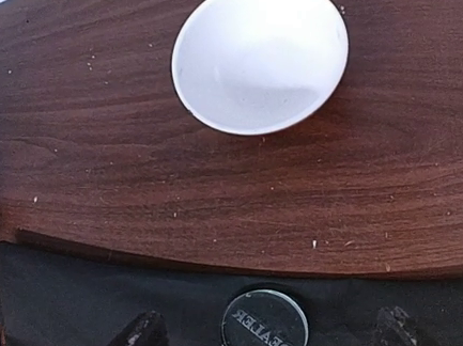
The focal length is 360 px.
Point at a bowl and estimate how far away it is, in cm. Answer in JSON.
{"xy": [260, 58], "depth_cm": 26.6}
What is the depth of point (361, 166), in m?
0.246
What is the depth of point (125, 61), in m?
0.321
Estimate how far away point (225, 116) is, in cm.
23.0
